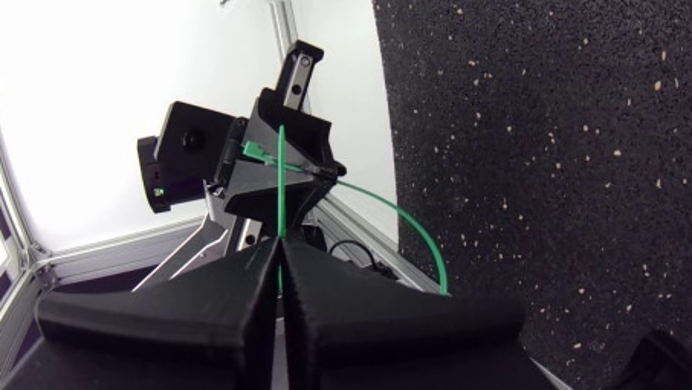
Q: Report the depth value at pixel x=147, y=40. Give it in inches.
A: About 24 in.
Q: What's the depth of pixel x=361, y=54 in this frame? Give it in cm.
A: About 50 cm.
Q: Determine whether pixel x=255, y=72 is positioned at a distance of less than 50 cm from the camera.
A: No.
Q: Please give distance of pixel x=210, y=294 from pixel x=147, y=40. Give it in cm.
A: About 76 cm.
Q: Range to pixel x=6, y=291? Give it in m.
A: About 0.49 m.
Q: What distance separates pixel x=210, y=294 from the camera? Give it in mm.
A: About 54 mm.
